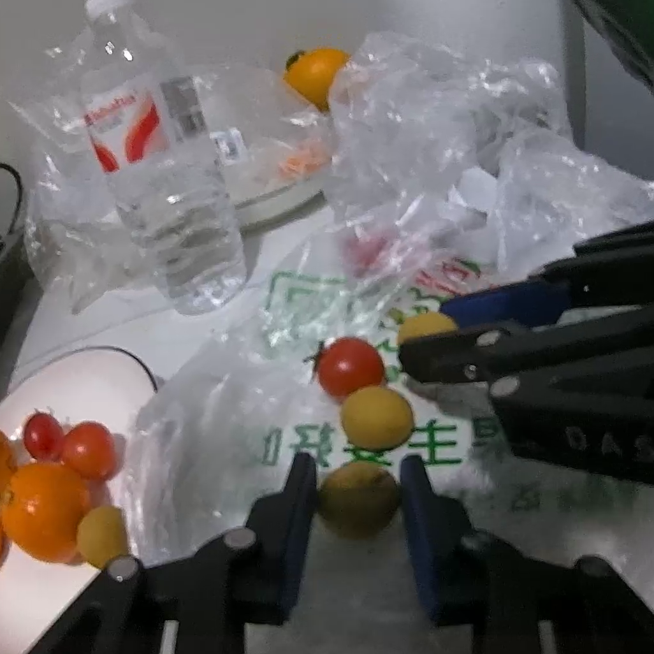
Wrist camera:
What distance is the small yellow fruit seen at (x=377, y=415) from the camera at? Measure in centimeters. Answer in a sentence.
The distance from the camera to the small yellow fruit seen at (x=377, y=415) is 13.8 centimeters.
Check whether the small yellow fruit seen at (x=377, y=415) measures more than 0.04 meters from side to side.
no
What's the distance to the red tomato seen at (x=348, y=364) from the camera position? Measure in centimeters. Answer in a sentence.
The estimated depth of the red tomato seen at (x=348, y=364) from the camera is 15.6 centimeters.
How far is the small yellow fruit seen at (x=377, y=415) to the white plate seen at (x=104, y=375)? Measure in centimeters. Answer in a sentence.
As the crow flies, the small yellow fruit seen at (x=377, y=415) to the white plate seen at (x=104, y=375) is 14.6 centimeters.
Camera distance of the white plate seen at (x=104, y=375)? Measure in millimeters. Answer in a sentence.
The estimated depth of the white plate seen at (x=104, y=375) from the camera is 176 millimeters.
